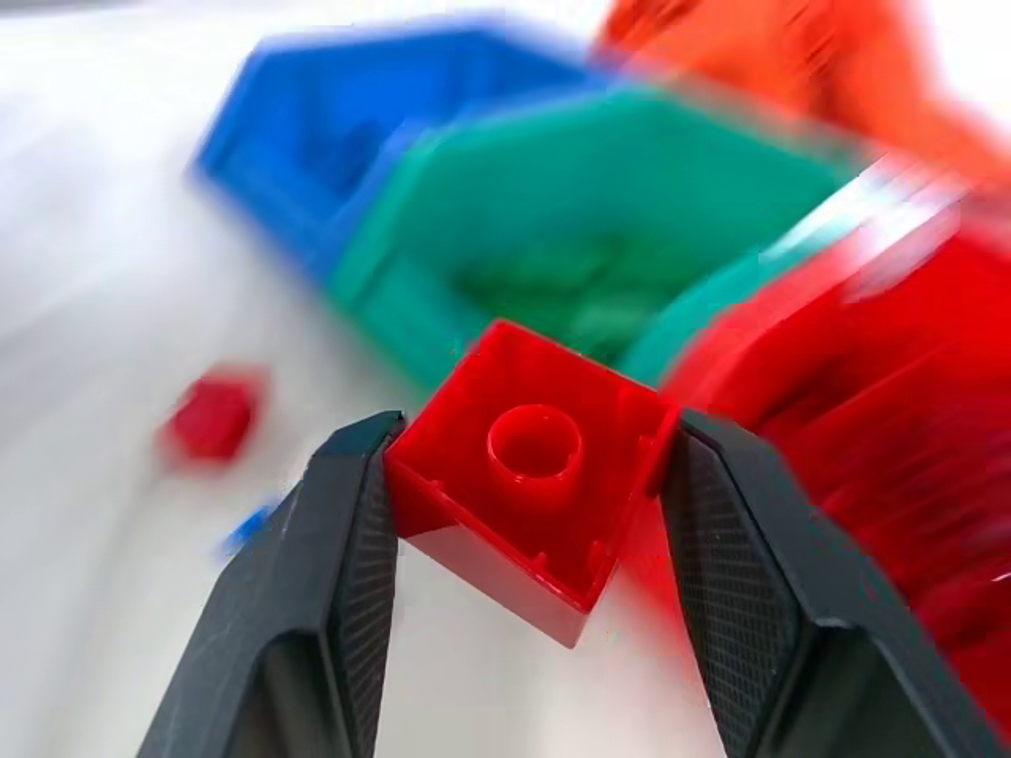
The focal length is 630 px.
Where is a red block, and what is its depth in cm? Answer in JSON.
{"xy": [514, 477], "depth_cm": 8.3}
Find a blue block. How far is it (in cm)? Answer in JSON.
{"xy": [321, 117], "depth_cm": 30.1}
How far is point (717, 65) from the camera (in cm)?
33.6
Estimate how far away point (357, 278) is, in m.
0.213
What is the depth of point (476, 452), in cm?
9.3
